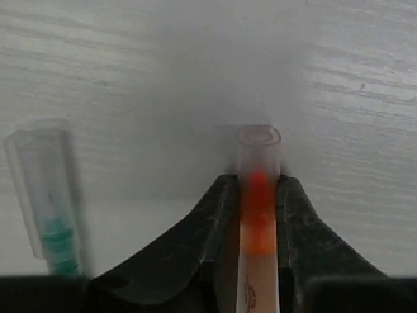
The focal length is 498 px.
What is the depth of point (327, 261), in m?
0.082
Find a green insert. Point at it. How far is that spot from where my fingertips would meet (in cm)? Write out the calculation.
Where the fingertips would meet: pixel (258, 185), depth ≈ 14.9 cm
Green insert: pixel (60, 243), depth ≈ 15.1 cm
Forward = object depth - fingertip depth = 15.1 - 14.9 = 0.2 cm
Right of the fingertips ≈ -6.1 cm
Down from the fingertips ≈ 1.8 cm
Distance = √(forward² + right² + down²) = √(0.2² + (-6.1)² + 1.8²) = 6.4 cm
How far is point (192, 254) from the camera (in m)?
0.087
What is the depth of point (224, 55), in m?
0.130
